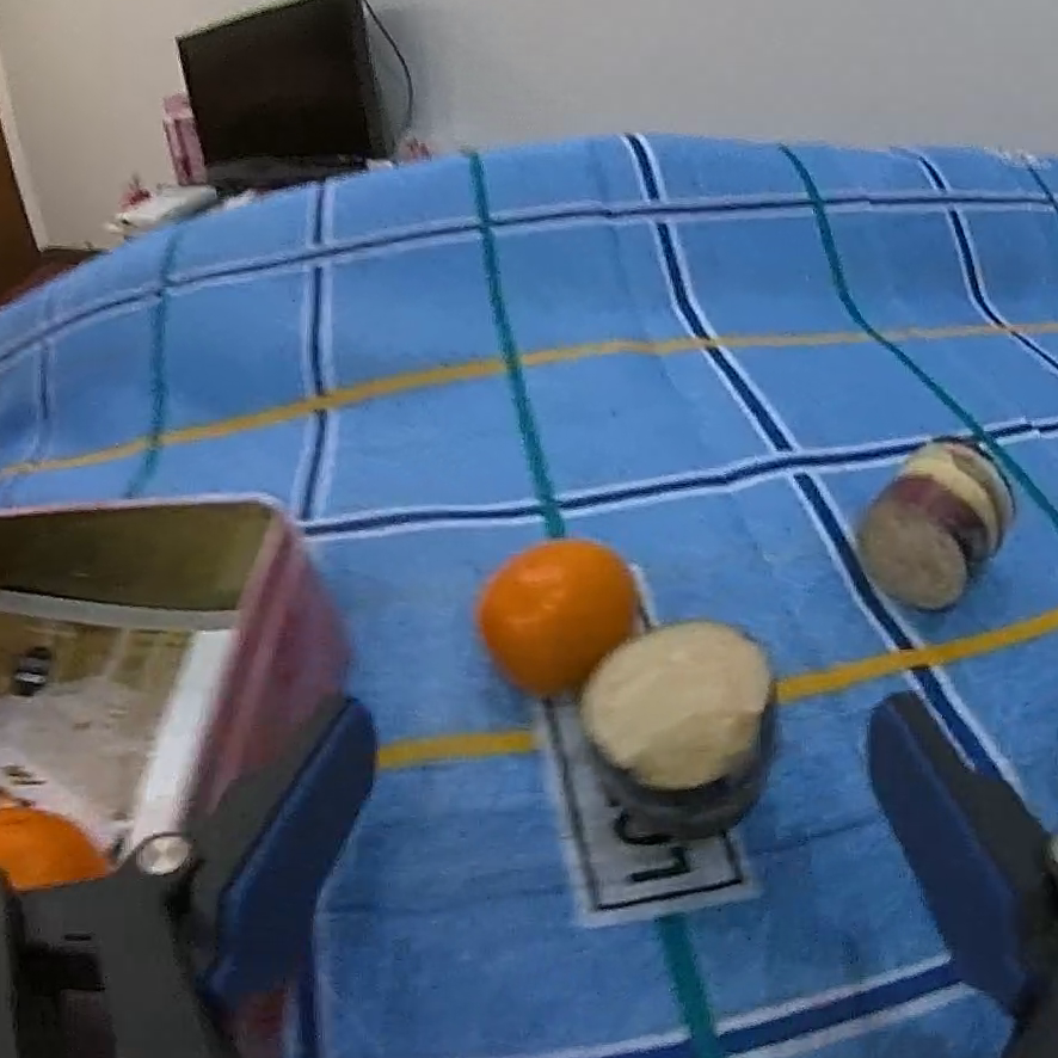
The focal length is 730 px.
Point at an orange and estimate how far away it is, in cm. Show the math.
Location: (564, 601)
Endpoints: (498, 667), (614, 552)
Apparent size = √((614 − 498)² + (667 − 552)²) = 163 px
Real size ≈ 3.8 cm
Depth = focal length × real size ÷ apparent size = 730 × 3.8 ÷ 163 = 17.0 cm
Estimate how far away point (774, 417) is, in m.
0.248
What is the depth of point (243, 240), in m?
0.294
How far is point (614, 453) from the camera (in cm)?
24.1
